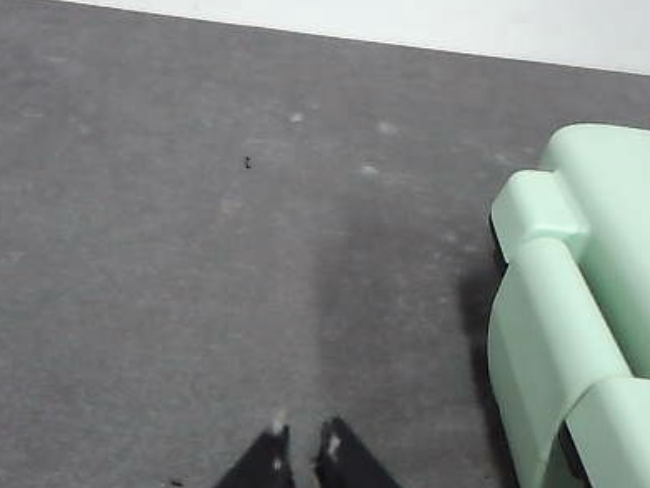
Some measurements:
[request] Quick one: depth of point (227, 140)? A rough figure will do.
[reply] 49 centimetres
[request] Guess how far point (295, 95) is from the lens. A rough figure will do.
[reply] 57 centimetres
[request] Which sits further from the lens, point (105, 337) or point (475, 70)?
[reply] point (475, 70)
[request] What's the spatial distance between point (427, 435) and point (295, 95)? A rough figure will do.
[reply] 34 centimetres
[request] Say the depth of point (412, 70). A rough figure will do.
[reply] 65 centimetres
